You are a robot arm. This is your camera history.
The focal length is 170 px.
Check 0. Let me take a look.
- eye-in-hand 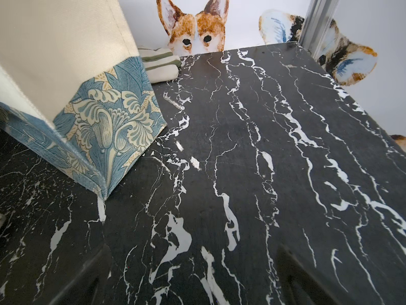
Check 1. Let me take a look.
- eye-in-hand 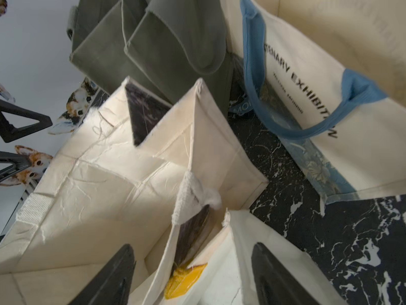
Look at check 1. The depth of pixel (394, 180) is 0.188 m.
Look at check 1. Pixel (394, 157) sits 0.177 m from the camera.
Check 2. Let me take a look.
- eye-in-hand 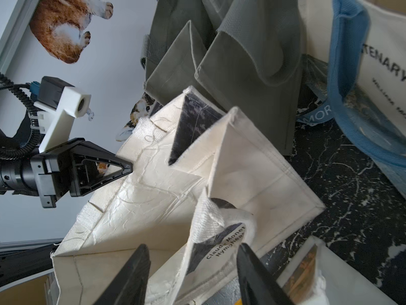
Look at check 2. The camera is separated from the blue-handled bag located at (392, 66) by 0.189 m.
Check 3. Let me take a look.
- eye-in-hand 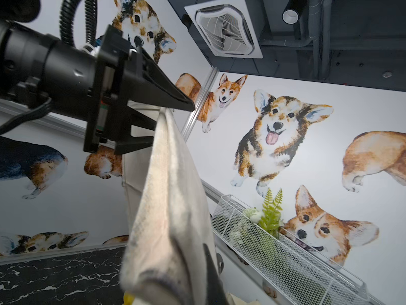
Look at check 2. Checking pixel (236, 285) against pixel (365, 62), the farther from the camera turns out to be pixel (236, 285).
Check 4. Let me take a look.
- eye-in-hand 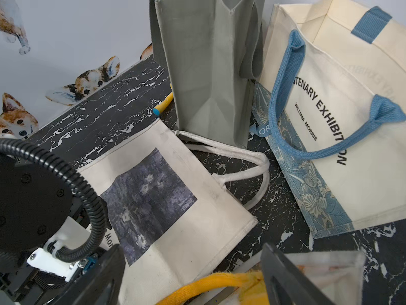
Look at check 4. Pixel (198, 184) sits 0.338 m from the camera.
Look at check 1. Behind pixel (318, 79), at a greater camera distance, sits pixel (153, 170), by 0.094 m.
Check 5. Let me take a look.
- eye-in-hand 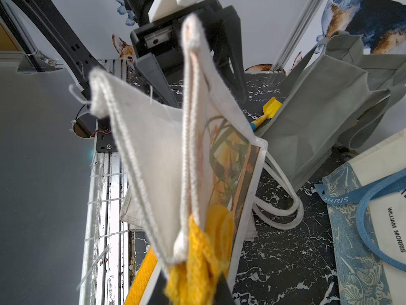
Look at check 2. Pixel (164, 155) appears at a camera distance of 0.258 m.
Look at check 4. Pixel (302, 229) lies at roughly 0.357 m from the camera.
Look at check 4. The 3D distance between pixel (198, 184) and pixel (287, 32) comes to 0.290 m.
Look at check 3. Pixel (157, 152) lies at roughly 0.110 m from the camera.
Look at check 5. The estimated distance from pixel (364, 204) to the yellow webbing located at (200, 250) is 0.464 m.
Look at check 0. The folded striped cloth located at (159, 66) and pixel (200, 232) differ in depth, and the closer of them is pixel (200, 232).
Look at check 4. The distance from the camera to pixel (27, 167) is 0.118 m.
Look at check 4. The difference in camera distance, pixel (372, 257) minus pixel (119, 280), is 0.237 m.
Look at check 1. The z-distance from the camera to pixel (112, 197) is 0.283 m.
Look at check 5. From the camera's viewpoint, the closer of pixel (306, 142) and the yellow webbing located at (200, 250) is the yellow webbing located at (200, 250).
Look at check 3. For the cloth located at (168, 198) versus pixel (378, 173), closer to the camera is the cloth located at (168, 198).
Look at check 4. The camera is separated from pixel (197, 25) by 0.277 m.
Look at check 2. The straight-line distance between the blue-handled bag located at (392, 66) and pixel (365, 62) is 0.032 m.
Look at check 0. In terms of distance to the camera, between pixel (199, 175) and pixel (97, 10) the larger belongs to pixel (199, 175).
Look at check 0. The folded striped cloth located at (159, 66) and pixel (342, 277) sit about 0.371 m from each other.
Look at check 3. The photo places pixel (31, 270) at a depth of 0.472 m.
